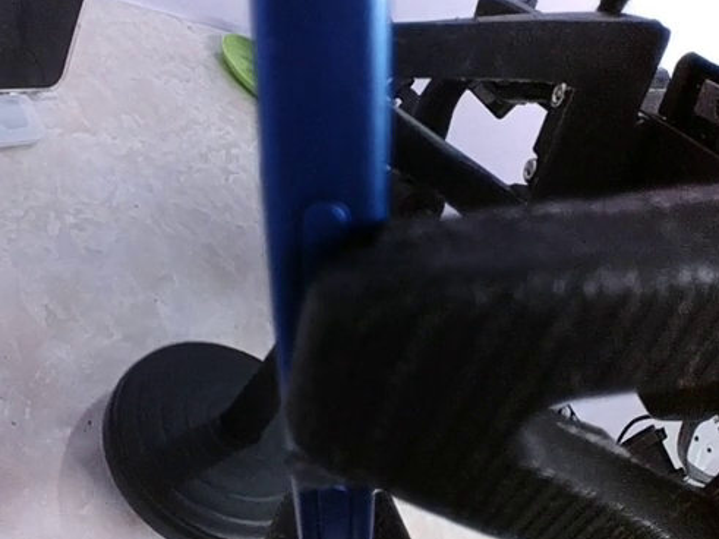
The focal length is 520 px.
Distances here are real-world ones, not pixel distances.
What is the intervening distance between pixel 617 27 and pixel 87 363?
0.249 metres

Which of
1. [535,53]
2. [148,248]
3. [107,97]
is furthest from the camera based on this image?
[107,97]

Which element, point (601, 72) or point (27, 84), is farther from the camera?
point (27, 84)

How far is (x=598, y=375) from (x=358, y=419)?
0.050ft

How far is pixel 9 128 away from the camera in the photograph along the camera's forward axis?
0.838 ft

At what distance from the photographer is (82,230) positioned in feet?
0.888

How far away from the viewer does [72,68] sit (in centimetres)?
34.6

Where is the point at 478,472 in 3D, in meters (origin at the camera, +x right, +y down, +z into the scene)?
(0.008, 0.014, 0.033)

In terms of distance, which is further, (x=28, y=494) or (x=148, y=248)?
(x=148, y=248)

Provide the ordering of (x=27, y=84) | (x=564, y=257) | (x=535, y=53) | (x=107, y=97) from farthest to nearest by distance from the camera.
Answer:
(x=107, y=97) → (x=27, y=84) → (x=535, y=53) → (x=564, y=257)

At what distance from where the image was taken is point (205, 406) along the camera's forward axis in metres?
0.227

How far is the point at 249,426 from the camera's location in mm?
221

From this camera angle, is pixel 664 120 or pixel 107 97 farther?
pixel 107 97

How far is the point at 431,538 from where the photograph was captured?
330 millimetres

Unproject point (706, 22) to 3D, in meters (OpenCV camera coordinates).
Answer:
(0.491, -0.337, 0.553)

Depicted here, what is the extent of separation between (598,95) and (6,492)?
0.777 ft

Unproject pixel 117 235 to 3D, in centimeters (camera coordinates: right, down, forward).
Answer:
(-14.7, -2.1, 29.1)

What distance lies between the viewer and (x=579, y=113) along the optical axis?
107mm

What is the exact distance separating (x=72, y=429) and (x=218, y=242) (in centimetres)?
18.9

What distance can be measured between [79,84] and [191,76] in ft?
0.525

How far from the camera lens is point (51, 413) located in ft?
0.640

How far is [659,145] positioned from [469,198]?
4.9 centimetres

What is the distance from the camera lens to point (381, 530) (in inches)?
2.99
